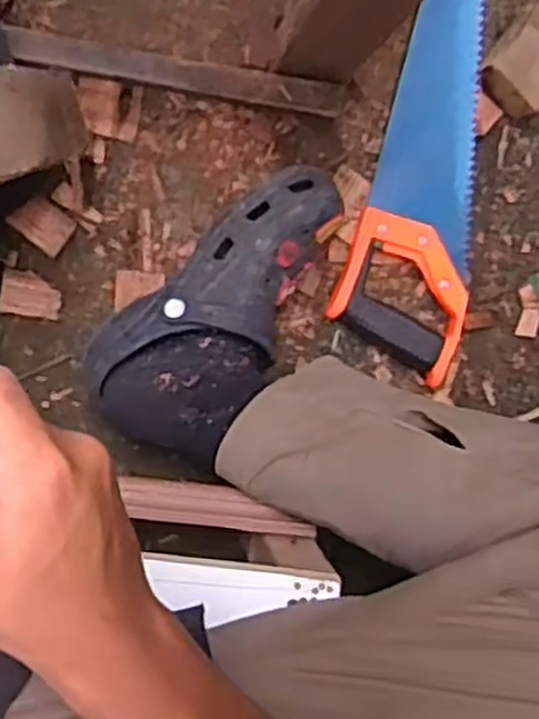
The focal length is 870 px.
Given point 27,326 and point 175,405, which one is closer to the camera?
point 175,405

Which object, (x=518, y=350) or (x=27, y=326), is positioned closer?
(x=27, y=326)

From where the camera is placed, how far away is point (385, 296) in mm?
795

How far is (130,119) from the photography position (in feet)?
2.455

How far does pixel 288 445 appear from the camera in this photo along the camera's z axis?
0.640m

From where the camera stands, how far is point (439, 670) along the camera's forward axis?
0.479m

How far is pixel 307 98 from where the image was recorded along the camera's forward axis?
0.705 meters

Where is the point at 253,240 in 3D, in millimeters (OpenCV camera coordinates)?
(-13, -89, 676)

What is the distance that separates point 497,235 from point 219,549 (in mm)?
382

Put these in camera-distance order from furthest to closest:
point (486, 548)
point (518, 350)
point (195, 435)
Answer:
1. point (518, 350)
2. point (195, 435)
3. point (486, 548)

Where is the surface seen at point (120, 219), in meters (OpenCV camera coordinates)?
(-0.127, -0.117, 0.748)

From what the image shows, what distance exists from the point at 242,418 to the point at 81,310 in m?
0.191

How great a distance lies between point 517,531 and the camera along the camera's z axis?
56.3 centimetres

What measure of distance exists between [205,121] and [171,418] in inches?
10.40

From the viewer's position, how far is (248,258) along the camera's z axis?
2.213ft

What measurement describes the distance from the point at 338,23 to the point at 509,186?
296 mm

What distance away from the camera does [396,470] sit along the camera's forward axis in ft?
1.966

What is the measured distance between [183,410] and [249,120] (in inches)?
10.48

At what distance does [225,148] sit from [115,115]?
0.096 metres

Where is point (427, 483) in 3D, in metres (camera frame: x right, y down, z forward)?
(0.106, 0.086, 0.587)

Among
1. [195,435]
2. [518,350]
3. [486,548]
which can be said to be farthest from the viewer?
[518,350]

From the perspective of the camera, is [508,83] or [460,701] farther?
[508,83]

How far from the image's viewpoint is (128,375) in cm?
67.4
